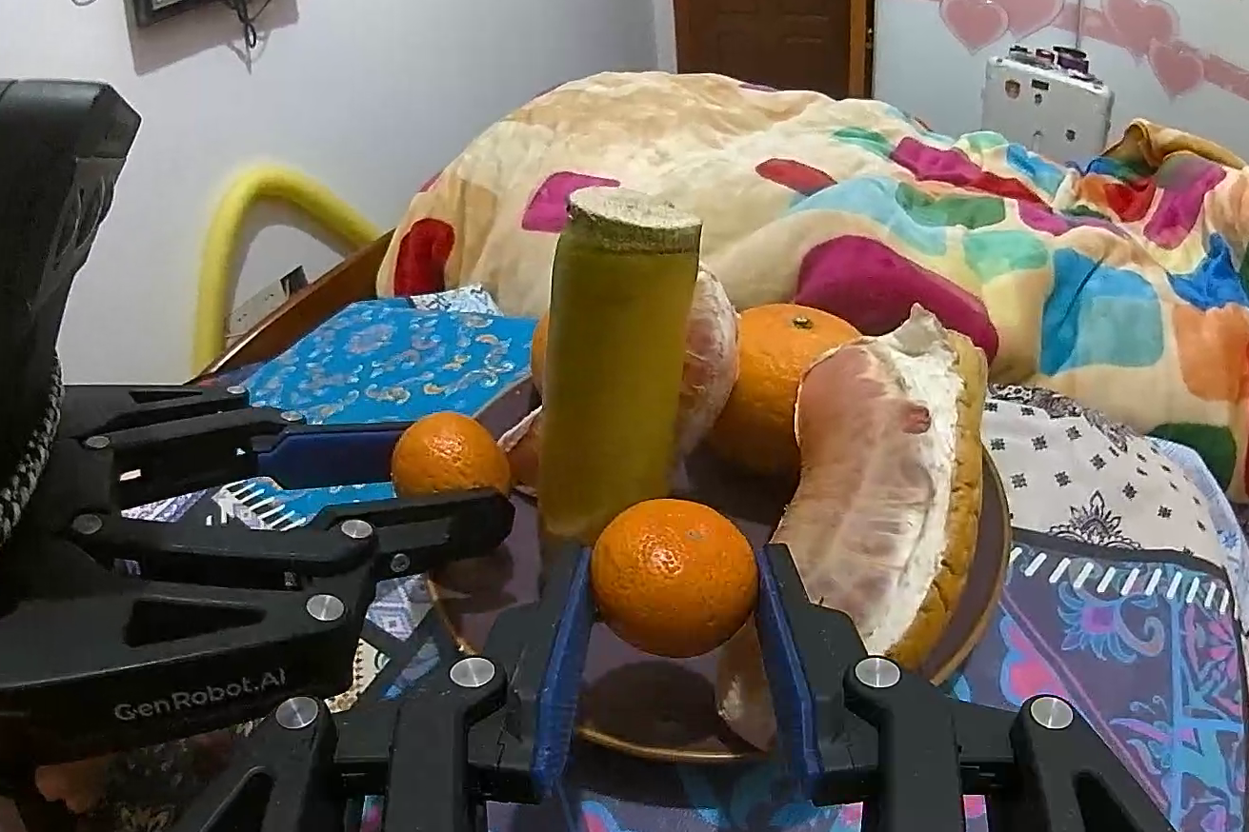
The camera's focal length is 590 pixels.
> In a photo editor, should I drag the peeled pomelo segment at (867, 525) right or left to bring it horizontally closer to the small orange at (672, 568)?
left
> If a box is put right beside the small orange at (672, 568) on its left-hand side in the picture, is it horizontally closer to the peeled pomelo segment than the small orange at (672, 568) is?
no
